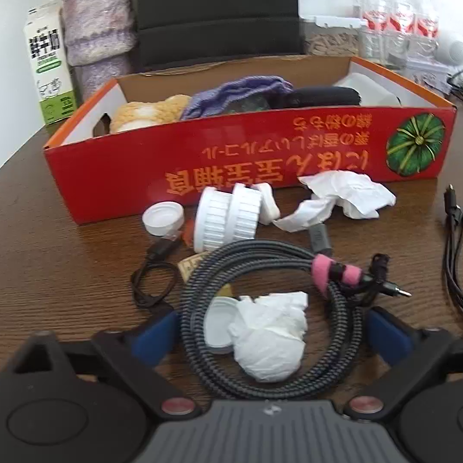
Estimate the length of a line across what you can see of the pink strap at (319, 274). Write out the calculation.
Actual span ≈ 1.7 cm
Edge pixels: (317, 287), (324, 254)
Span in the image = √((324 - 317)² + (287 - 254)²) = 34 px
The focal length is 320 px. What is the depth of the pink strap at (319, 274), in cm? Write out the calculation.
Depth = focal length · actual span / span in the image = 320 · 1.7 / 34 = 16.0 cm
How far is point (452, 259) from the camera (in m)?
0.19
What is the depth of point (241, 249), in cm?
17.2
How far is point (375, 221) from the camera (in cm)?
22.5
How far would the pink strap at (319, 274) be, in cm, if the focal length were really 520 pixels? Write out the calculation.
Depth = focal length · actual span / span in the image = 520 · 1.7 / 34 = 26.0 cm
